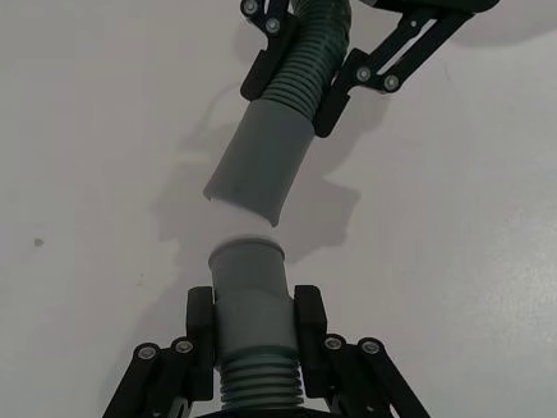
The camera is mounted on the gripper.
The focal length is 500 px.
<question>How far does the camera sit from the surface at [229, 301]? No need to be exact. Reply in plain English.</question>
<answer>0.16 m, roughly.</answer>
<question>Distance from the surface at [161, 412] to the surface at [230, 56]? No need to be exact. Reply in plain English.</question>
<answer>Looks like 0.25 m.</answer>
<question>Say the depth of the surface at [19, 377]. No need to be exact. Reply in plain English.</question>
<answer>It's 0.24 m away.</answer>
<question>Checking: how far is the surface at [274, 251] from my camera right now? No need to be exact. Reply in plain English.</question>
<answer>It's 0.17 m away.</answer>
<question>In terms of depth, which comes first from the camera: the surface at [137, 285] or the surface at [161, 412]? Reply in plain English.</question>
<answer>Looks like the surface at [161, 412].</answer>
